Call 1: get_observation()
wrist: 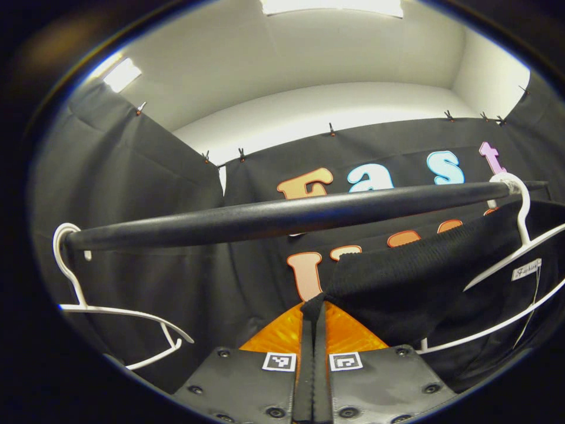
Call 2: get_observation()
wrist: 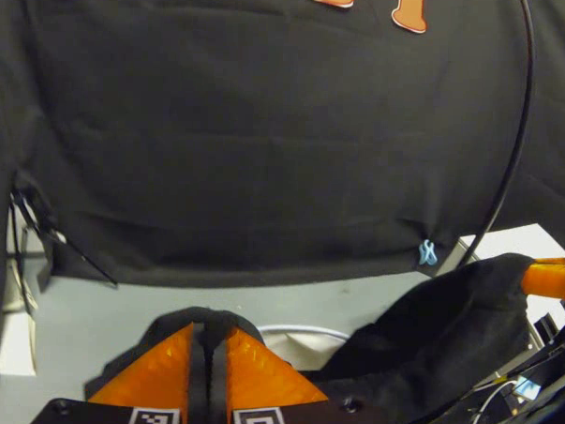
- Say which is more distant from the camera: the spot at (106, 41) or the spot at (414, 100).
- the spot at (414, 100)
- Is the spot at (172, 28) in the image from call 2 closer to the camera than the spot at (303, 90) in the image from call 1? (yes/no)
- yes
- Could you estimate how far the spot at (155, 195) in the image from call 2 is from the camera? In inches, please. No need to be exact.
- 34 inches
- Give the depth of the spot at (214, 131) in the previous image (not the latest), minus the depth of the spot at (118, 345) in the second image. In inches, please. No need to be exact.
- 50 inches
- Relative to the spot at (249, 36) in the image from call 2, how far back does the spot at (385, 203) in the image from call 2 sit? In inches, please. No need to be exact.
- 19 inches
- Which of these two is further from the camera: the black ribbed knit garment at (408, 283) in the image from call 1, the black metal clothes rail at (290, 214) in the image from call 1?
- the black ribbed knit garment
